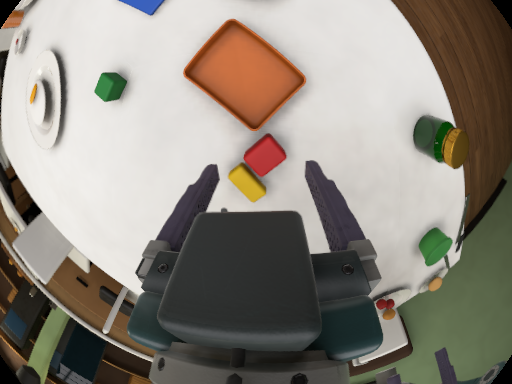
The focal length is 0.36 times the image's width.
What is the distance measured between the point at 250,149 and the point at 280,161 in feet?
0.141

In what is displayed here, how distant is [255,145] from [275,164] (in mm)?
36

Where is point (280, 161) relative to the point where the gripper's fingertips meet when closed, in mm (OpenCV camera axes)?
(27, -20, 69)

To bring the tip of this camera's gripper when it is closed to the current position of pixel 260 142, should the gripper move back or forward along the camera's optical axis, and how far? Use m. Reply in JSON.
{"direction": "forward", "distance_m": 0.061}

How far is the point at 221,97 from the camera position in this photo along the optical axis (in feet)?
0.722

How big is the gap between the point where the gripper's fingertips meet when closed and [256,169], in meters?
0.077

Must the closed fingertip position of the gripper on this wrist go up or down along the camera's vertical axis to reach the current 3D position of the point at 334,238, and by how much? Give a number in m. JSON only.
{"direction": "down", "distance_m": 0.045}

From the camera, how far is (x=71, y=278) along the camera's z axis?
1064 mm

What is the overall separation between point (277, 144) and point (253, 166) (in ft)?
0.142

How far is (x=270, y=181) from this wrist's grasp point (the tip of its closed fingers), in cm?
11.9

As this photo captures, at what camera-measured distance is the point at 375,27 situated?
0.147 meters

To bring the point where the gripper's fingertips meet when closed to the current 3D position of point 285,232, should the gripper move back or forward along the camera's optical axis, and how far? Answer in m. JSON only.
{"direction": "back", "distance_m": 0.124}

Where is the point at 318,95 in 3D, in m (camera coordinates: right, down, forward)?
(0.085, -0.132, 0.215)

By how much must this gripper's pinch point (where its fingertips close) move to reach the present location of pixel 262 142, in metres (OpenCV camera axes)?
(0.003, -0.042, 0.059)

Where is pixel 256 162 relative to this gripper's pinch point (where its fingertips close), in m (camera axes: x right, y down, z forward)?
(-0.004, -0.018, 0.071)

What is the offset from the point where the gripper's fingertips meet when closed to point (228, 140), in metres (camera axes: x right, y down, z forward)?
(-0.045, -0.054, 0.087)

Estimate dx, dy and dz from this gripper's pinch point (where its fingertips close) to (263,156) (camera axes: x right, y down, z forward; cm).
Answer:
(0.5, -2.6, 6.7)

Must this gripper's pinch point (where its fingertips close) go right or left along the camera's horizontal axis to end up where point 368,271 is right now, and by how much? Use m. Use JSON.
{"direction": "right", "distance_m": 0.042}

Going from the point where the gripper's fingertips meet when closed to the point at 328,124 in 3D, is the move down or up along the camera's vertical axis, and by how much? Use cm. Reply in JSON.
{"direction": "up", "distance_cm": 7.6}

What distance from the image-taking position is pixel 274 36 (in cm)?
17.7
